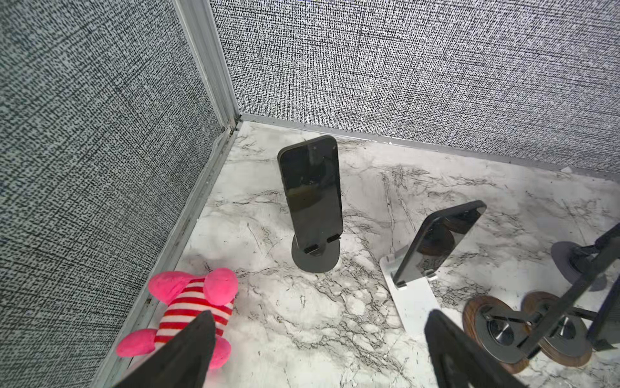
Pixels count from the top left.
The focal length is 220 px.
With 12 o'clock as straight ahead, which is closer to the direction of the white stand at x=416, y=302 for a viewer at the camera looking where it looks: 9 o'clock or 3 o'clock?
3 o'clock
Quick one, camera's view: which side of the pink striped plush is farther from the gripper, right or left?
left
